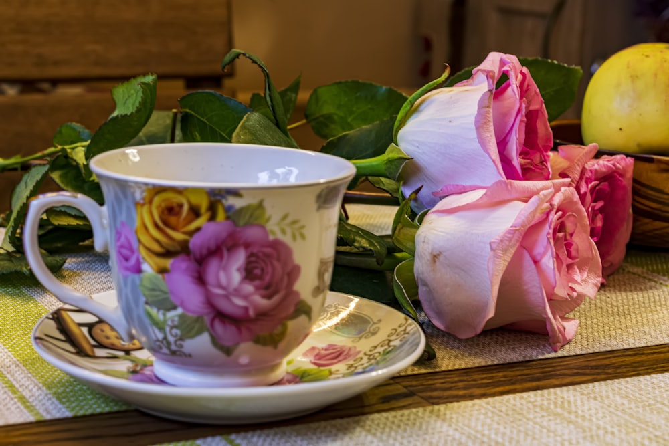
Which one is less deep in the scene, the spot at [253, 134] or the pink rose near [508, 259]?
the pink rose near [508, 259]
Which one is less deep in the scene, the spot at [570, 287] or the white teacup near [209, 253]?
the white teacup near [209, 253]
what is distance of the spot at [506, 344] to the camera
45.8 centimeters
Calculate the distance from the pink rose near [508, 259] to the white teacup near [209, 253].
11.3 centimeters
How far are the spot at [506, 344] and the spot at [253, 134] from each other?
14.0 centimeters
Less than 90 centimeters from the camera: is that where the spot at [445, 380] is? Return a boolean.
true
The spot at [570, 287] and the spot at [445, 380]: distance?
6.4 centimeters
